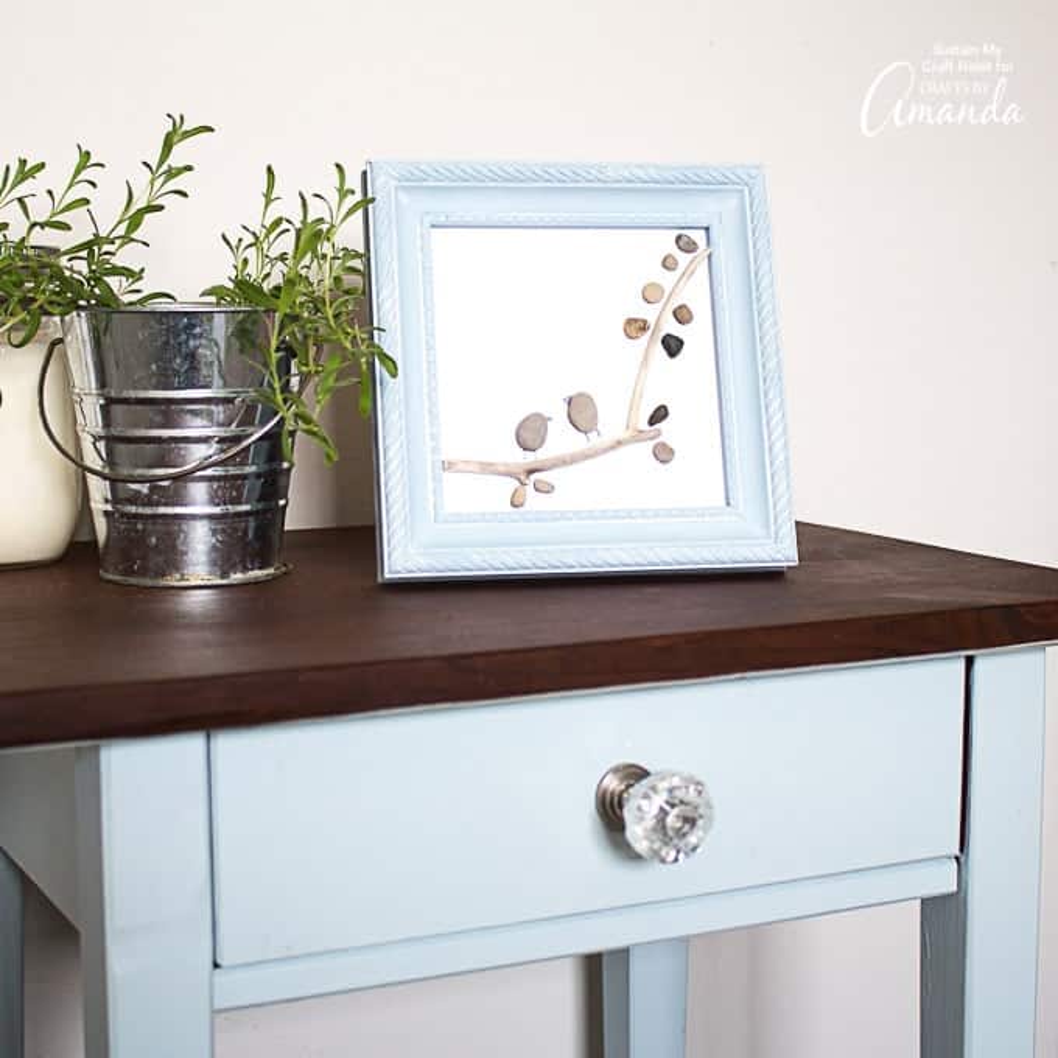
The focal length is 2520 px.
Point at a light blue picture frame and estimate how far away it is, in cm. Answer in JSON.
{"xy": [735, 352], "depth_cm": 126.4}
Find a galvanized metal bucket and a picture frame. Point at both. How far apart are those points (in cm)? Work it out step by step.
Galvanized metal bucket: pixel (178, 442), depth ≈ 116.7 cm
Picture frame: pixel (576, 371), depth ≈ 125.1 cm
Difference across the image ≈ 19.0 cm
Depth difference = 125.1 - 116.7 = 8.4 cm
Straight-line distance = √(difference across the image² + depth difference²) = √(19.0² + 8.4²) = 20.8 cm
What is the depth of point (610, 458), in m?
1.242
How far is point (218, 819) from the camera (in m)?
1.029
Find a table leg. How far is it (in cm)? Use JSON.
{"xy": [993, 875], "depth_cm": 117.6}
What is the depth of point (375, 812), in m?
1.055
